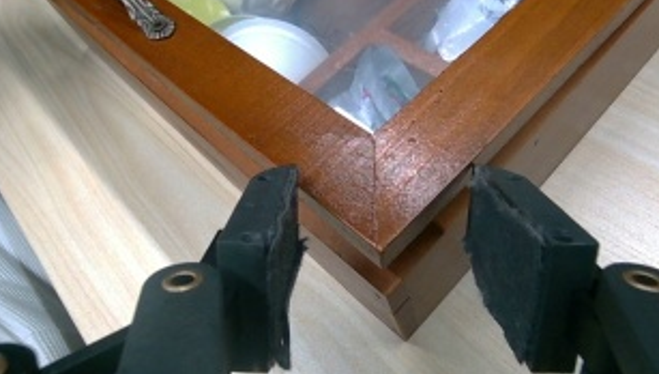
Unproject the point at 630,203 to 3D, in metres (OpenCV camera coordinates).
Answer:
(0.104, 0.006, 0.158)

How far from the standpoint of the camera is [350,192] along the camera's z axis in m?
0.095

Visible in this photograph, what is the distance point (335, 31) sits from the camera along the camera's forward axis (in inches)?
6.76

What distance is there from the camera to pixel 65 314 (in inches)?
10.15

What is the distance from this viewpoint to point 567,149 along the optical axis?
168mm

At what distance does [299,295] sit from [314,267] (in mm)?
11

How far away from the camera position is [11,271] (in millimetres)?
265

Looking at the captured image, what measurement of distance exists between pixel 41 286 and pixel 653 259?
29.3 cm

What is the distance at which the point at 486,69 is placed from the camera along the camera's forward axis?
0.351 ft

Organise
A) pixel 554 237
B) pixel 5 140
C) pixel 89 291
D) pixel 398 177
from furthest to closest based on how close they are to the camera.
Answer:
1. pixel 5 140
2. pixel 89 291
3. pixel 398 177
4. pixel 554 237

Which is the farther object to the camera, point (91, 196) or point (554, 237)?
point (91, 196)

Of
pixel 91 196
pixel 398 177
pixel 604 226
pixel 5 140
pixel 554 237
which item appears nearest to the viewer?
pixel 554 237

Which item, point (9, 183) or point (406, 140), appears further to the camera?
point (9, 183)

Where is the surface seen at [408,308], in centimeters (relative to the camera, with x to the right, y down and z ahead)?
(2.2, 3.4, 13.1)

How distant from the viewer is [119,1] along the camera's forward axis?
171 millimetres

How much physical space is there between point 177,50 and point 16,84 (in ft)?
0.632

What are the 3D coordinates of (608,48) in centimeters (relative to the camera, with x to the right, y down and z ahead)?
(8.8, -4.3, 14.1)

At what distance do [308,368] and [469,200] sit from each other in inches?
3.42

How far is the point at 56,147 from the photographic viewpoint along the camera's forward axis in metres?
0.243

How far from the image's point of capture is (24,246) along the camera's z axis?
10.74 inches

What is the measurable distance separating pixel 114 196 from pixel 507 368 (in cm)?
17.7

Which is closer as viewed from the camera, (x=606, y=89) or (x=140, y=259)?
(x=606, y=89)

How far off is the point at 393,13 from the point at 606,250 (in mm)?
109
